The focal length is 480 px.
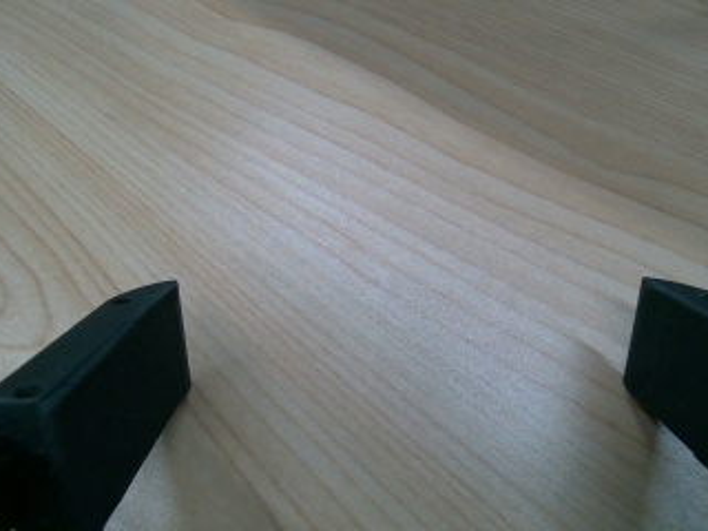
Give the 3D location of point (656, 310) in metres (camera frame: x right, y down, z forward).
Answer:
(0.052, 0.008, 0.081)

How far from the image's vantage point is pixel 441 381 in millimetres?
109

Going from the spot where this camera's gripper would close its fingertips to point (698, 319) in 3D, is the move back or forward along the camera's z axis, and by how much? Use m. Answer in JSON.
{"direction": "back", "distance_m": 0.040}

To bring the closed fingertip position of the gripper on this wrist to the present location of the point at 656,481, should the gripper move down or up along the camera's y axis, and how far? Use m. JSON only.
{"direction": "down", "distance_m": 0.038}

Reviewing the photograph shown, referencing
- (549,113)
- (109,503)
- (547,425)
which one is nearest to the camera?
(109,503)

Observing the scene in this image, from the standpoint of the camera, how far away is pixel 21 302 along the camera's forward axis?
0.119m

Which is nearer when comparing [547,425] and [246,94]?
[547,425]

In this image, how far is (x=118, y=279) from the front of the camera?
4.82 inches

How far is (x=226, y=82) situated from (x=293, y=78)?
0.072ft

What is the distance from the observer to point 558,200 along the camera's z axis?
5.34 inches

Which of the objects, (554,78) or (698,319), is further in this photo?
(554,78)

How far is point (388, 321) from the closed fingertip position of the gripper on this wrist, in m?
0.009

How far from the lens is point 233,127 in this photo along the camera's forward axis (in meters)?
0.149

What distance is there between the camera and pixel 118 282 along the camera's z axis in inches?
4.80

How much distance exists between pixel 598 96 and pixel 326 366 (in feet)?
0.420

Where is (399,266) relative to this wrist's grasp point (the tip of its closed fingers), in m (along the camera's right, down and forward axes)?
(0.001, -0.006, 0.012)

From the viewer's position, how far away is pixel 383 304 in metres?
0.119

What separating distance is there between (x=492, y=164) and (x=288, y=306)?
2.90 inches

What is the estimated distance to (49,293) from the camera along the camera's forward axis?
121 millimetres

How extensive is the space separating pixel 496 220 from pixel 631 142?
56 mm

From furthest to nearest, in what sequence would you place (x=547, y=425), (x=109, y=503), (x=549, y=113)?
(x=549, y=113), (x=547, y=425), (x=109, y=503)

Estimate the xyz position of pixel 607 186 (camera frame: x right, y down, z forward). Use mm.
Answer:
(74, -23, 138)

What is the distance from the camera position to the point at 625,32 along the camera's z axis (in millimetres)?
176

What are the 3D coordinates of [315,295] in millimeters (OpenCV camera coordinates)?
(-10, 7, 120)

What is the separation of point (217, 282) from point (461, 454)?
0.070 m

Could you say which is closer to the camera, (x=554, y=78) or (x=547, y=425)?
(x=547, y=425)

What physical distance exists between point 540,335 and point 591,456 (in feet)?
0.093
